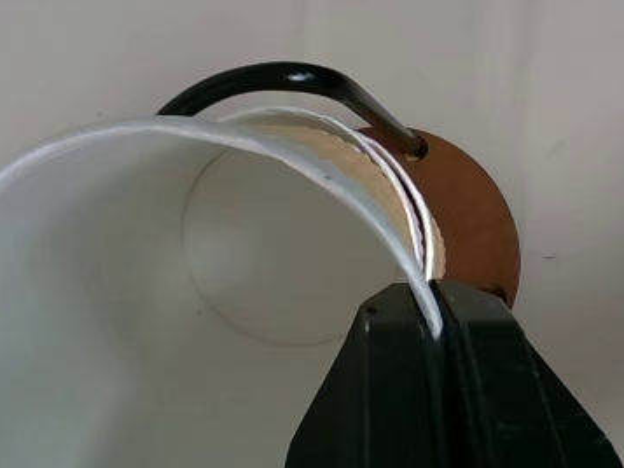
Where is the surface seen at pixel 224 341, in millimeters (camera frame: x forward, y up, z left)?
(168, -26, 21)

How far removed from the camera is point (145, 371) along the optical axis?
146mm

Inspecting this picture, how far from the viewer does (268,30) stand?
29.6 centimetres

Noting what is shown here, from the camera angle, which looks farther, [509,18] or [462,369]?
[509,18]

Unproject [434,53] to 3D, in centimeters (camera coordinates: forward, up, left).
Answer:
(27.5, 7.2, -4.9)

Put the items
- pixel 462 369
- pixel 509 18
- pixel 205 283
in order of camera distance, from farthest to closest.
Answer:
pixel 509 18 > pixel 205 283 > pixel 462 369

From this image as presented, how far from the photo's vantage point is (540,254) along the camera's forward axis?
0.264m

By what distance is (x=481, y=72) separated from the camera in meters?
0.269

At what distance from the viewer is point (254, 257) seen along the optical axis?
0.168 meters

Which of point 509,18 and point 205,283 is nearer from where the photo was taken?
point 205,283

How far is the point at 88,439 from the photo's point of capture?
0.392ft

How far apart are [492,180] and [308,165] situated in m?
0.192

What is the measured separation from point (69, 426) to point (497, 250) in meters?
0.183

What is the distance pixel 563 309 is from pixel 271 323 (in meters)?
0.140

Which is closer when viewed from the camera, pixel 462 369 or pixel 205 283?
pixel 462 369

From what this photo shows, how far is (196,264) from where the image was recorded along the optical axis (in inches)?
6.76

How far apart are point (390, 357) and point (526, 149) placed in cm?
21.2

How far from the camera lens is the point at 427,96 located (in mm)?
276

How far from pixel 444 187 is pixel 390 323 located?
0.196 m

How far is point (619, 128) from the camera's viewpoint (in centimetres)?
25.4

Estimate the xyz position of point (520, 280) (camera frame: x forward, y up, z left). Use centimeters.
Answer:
(26.7, -1.8, -8.1)

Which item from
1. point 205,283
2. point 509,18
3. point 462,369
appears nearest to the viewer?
point 462,369
